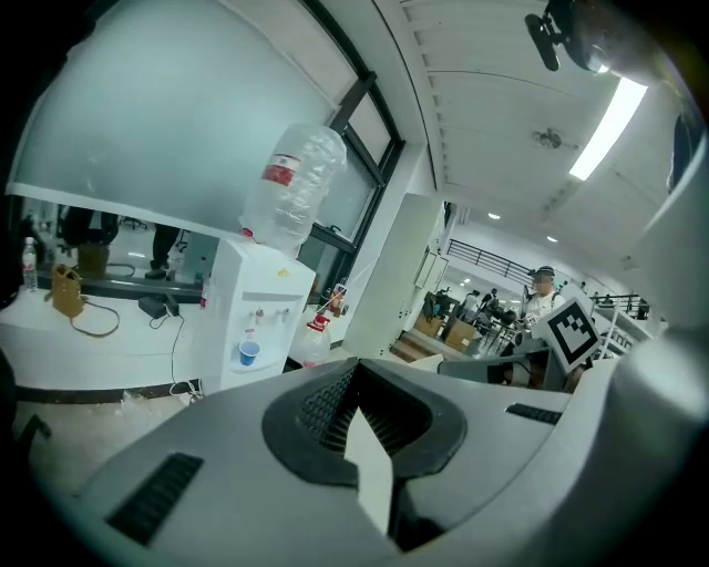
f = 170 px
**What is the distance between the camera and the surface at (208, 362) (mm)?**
510 millimeters.

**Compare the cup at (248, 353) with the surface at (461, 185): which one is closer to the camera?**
The cup at (248, 353).

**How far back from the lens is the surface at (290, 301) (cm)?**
62.2 centimeters.

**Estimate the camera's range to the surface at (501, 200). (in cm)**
220.3 centimeters.

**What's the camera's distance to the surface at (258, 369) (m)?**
0.560 meters.

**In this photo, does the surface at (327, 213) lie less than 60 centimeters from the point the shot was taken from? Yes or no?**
No.

